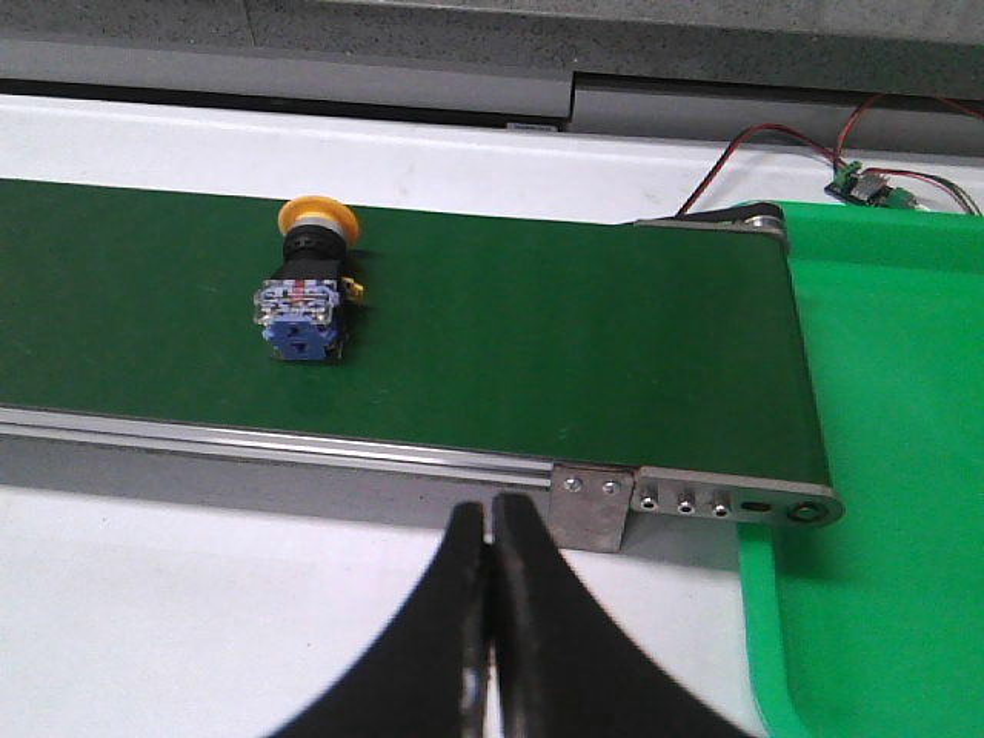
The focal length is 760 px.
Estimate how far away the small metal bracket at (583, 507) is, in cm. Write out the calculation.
Real size: about 3.3 cm
Opposite edges: (550, 505), (628, 511)
Apparent size = sqrt((628 - 550)^2 + (511 - 505)^2) = 78 px
Distance = focal length * real size / apparent size = 760 * 3.3 / 78 = 32.2 cm
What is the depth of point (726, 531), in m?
0.358
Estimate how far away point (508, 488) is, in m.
0.328
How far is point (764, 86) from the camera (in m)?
0.533
